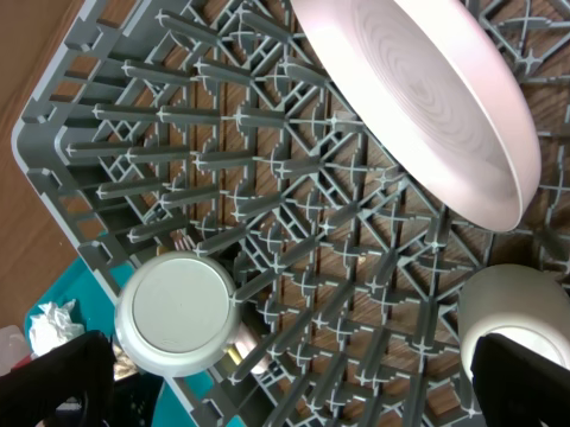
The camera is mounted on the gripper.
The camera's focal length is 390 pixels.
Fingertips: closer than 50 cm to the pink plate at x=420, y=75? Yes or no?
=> yes
